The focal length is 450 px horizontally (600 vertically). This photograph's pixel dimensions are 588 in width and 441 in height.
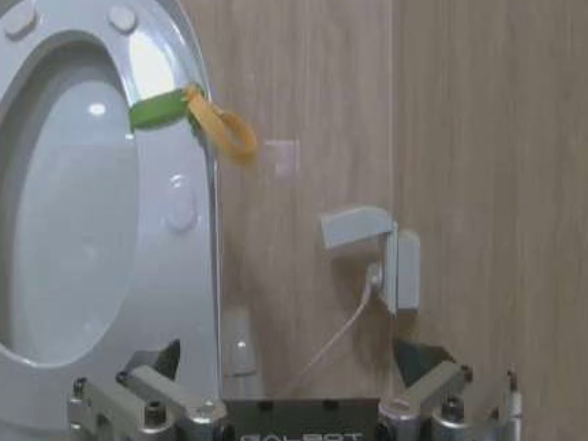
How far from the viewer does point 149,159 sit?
49.8 centimetres

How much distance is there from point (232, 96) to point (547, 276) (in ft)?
1.99

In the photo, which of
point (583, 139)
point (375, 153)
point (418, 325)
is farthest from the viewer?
point (375, 153)

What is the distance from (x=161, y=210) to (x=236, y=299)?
15.45 inches

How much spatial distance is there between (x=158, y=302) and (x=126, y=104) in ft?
0.69

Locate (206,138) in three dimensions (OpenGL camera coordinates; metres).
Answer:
(-0.100, 0.070, -0.497)

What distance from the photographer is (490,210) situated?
1.636ft

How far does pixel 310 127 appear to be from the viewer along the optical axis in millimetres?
861

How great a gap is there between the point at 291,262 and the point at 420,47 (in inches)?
14.49

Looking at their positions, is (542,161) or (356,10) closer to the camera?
(542,161)

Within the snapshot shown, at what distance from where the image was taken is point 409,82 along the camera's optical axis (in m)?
0.77

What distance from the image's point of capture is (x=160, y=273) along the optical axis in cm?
46.4

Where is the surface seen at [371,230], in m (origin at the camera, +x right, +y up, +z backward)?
(0.122, -0.010, -0.717)

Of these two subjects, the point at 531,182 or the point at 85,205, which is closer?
the point at 531,182

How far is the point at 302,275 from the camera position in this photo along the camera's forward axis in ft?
2.82

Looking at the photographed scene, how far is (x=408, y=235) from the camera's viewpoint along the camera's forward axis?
728 millimetres

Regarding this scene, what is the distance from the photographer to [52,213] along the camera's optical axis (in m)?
0.54

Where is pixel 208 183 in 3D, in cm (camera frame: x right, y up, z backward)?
(-9.6, 3.1, -48.6)

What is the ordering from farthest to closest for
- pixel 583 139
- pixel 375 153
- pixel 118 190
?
pixel 375 153, pixel 118 190, pixel 583 139

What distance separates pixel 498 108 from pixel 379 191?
38.3 centimetres

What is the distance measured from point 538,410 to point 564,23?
253 millimetres

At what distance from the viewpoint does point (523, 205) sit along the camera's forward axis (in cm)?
43.8

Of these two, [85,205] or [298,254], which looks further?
[298,254]
